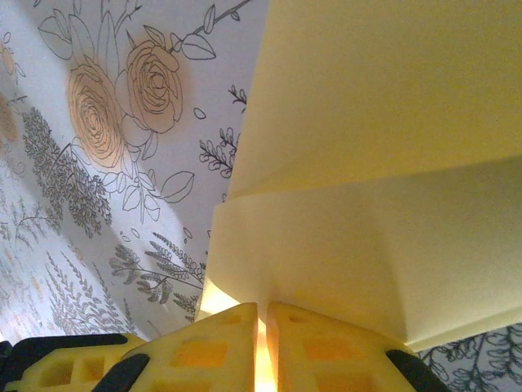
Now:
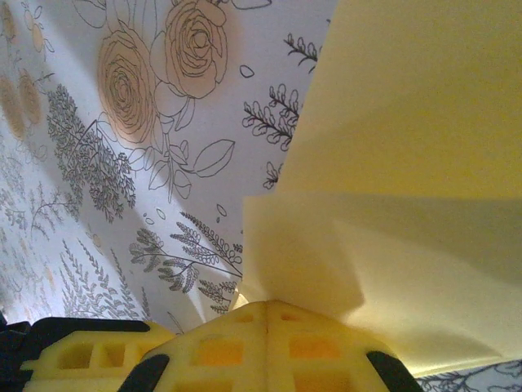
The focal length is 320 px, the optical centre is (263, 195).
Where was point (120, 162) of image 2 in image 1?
[95, 183]
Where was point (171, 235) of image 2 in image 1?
[146, 252]
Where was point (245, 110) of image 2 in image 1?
[201, 147]
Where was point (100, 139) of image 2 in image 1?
[75, 161]
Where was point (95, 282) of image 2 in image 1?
[79, 291]
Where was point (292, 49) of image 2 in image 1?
[235, 98]
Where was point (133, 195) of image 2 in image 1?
[109, 214]
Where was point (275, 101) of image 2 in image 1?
[225, 142]
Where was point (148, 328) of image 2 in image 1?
[125, 340]
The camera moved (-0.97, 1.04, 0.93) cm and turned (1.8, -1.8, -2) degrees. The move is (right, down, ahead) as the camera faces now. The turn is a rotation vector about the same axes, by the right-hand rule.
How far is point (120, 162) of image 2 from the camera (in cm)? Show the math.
Match in image 1: (95, 183)
Lens distortion: small
With the camera's turn undone = (95, 183) rotated by (-1.8, 1.8, 2) degrees = (108, 188)
Parallax in y = 188 - 162 = 26 px
Pixels from centre = 188 - 195 = -7 px
Depth = (focal length * move down - pixels from centre * move ahead) / parallax = (320 * 1.04 - (-7) * 0.93) / 26 = (332.8 - (-6.51)) / 26 = 339.31 / 26 = 13.1 cm
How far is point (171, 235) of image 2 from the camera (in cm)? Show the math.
Match in image 1: (146, 252)
Lens distortion: small
With the camera's turn undone = (146, 252) rotated by (-1.8, 1.8, 2) degrees = (155, 258)
Parallax in y = 258 - 235 = 23 px
Pixels from centre = 258 - 195 = 63 px
Depth = (focal length * move down - pixels from centre * move ahead) / parallax = (320 * 1.04 - 63 * 0.93) / 23 = (332.8 - 58.59) / 23 = 274.21 / 23 = 11.9 cm
